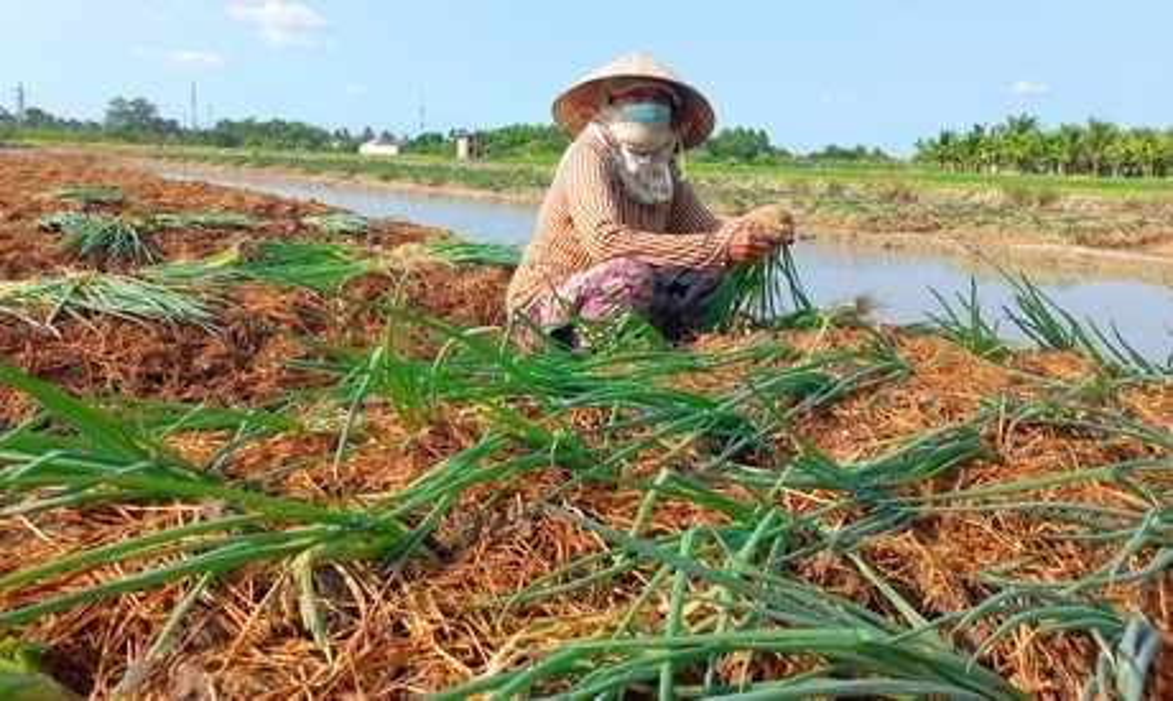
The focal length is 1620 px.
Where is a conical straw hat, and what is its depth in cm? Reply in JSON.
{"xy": [633, 67], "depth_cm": 437.4}
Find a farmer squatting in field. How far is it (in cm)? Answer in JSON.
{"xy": [631, 212], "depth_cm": 444.0}
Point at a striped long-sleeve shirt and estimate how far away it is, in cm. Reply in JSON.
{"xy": [610, 225], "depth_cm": 420.5}
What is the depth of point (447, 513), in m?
2.877
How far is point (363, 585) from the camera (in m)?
2.724
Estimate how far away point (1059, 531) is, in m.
2.928
